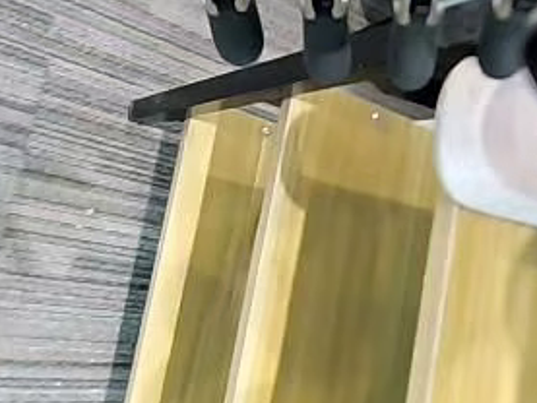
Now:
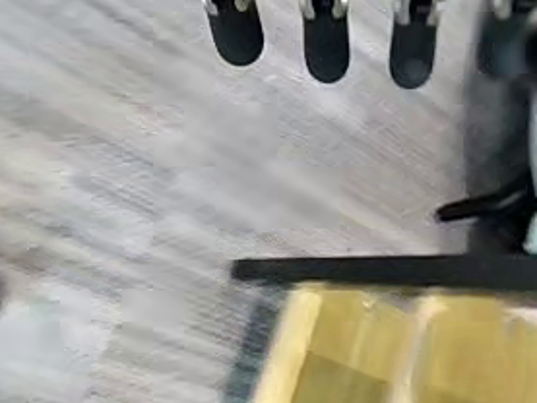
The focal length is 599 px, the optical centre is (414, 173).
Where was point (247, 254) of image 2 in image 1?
[143, 95]
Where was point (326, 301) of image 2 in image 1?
[221, 128]
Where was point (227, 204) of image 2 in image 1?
[112, 46]
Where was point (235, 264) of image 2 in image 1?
[132, 104]
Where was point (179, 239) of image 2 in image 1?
[69, 85]
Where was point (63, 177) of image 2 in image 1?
out of view
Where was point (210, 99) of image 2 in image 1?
out of view
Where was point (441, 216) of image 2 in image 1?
hidden
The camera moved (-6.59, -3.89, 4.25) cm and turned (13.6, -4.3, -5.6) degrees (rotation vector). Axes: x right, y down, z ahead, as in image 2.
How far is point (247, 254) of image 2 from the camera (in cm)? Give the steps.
In image 1: (143, 95)
Lens distortion: small
Corrected for the turn = (143, 95) rotated by (-13.6, 4.3, 5.6) degrees = (199, 215)
Shift in x = 199 - 247 = -48 px
Pixels from centre = 199 - 414 = -215 px
Depth = (focal length * move right - pixels from centre * move ahead) / shift = (599 * (-6.59) - (-215) * 4.25) / (-48) = (-3947.41 - (-913.75)) / (-48) = -3033.66 / (-48) = 63.2 cm
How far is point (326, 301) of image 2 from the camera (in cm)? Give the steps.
In image 1: (221, 128)
Lens distortion: small
Corrected for the turn = (221, 128) rotated by (-13.6, 4.3, 5.6) degrees = (267, 254)
Shift in x = 267 - 326 = -59 px
Pixels from centre = 267 - 414 = -147 px
Depth = (focal length * move right - pixels from centre * move ahead) / shift = (599 * (-6.59) - (-147) * 4.25) / (-59) = (-3947.41 - (-624.75)) / (-59) = -3322.66 / (-59) = 56.3 cm
